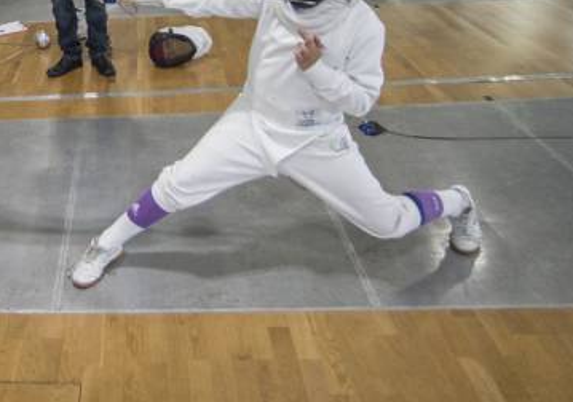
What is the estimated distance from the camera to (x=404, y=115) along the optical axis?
172 inches

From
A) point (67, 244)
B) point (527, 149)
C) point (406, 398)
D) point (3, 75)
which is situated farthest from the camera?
point (3, 75)

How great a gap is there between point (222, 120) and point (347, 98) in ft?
1.66

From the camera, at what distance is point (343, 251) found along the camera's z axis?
10.5 feet

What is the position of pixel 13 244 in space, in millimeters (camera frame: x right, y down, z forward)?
(-1105, 182, 3196)

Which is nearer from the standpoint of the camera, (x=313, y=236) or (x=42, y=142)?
(x=313, y=236)

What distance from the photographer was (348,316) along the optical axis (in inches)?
112

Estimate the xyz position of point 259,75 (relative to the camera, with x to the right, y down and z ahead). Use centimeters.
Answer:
(-9, -41, 265)

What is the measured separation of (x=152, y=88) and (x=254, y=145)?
2.31 m

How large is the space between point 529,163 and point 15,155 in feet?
8.10

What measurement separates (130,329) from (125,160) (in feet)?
4.44

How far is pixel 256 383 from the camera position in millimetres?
2517

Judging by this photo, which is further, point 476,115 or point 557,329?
point 476,115

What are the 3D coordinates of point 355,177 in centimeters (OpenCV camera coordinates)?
(22, -8, 273)

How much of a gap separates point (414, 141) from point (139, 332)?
1.91 metres

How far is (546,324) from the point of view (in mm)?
2811

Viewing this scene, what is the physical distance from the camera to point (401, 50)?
5393 millimetres

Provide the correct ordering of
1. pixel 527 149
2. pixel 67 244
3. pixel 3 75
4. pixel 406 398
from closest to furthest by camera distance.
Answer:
1. pixel 406 398
2. pixel 67 244
3. pixel 527 149
4. pixel 3 75

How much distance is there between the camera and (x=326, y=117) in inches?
105

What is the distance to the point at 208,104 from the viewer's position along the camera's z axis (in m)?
4.56

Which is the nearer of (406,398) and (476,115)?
(406,398)

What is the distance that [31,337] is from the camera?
267 centimetres

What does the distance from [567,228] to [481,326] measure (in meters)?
0.77
